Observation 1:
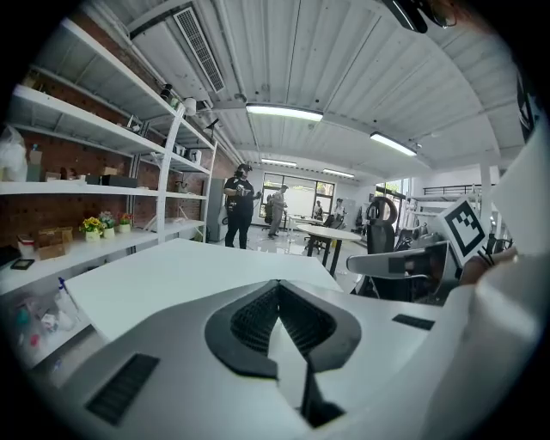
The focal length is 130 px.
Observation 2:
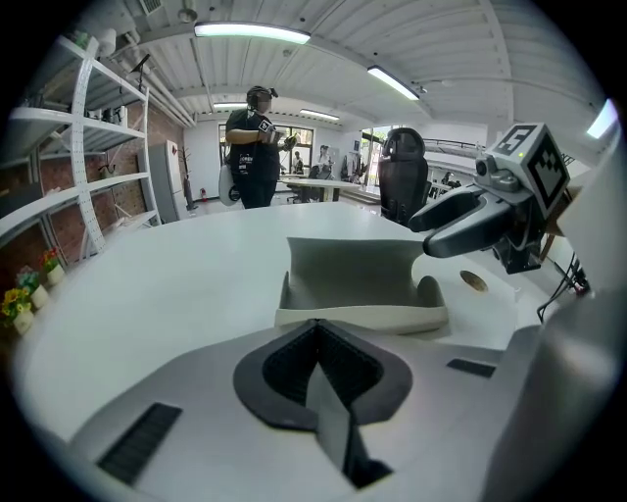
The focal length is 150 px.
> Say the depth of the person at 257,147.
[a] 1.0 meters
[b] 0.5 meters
[a] 1.0 meters
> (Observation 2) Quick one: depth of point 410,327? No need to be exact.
0.1 meters
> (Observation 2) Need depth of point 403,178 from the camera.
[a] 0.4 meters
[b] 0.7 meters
[b] 0.7 meters
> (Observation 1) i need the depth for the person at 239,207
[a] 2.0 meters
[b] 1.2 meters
[a] 2.0 meters
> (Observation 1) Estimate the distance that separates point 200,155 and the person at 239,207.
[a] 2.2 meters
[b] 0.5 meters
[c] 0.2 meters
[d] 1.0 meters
[d] 1.0 meters
